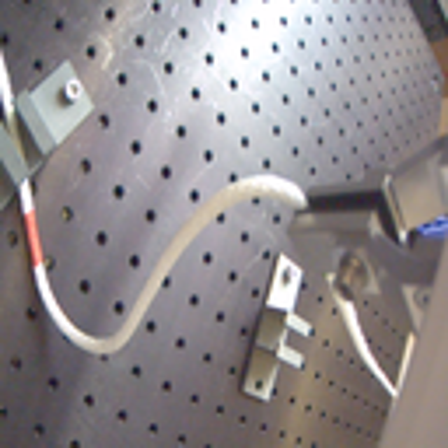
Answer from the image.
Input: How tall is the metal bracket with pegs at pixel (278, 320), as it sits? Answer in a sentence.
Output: In this pose, the height of the metal bracket with pegs at pixel (278, 320) is 2.9 cm.
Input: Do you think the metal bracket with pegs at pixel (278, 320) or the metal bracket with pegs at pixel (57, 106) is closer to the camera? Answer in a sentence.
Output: Checking the metal bracket with pegs at pixel (278, 320) against the metal bracket with pegs at pixel (57, 106), the one with less depth is the metal bracket with pegs at pixel (57, 106).
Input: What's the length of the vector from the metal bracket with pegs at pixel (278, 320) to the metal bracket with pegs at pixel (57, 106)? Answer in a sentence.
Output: The real-world distance between the metal bracket with pegs at pixel (278, 320) and the metal bracket with pegs at pixel (57, 106) is approximately 19.6 cm.
